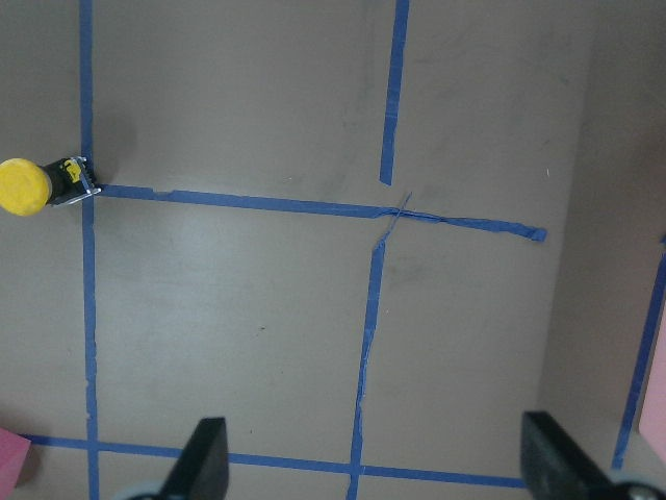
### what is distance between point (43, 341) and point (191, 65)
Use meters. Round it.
0.27 meters

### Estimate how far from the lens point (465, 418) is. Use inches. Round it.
17 inches

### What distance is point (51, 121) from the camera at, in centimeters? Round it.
39 centimeters

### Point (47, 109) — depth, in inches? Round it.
15 inches

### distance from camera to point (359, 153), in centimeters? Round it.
39 centimeters

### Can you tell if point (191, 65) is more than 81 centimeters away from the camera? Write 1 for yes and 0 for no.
0

